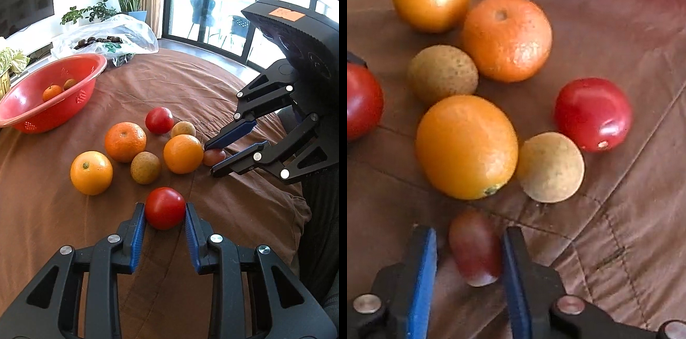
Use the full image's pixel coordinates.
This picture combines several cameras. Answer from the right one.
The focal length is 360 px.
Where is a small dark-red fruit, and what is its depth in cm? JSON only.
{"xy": [474, 248], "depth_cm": 11.7}
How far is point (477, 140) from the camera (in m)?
0.115
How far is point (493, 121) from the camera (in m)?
0.117
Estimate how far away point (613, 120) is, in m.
0.129
